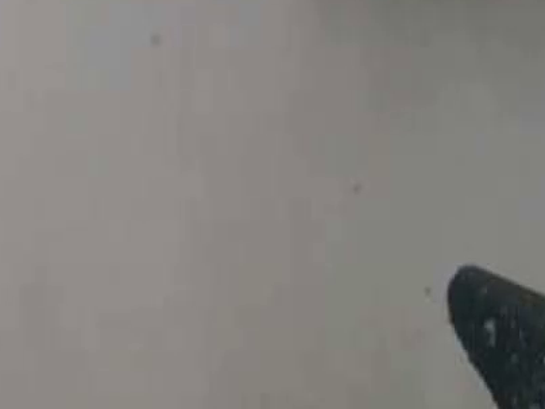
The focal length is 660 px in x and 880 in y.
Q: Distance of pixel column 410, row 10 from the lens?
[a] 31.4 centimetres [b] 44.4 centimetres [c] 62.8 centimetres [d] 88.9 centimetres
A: b
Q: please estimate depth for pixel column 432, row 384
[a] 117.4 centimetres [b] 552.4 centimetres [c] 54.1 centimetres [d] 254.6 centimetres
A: c
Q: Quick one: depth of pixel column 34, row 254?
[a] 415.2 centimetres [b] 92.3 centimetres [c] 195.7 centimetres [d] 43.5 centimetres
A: d
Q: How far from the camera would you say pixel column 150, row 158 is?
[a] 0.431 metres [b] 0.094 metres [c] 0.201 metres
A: a
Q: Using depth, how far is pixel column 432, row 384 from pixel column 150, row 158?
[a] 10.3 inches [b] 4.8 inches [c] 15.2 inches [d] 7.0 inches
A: a
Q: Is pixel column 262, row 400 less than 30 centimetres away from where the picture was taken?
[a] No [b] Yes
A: a
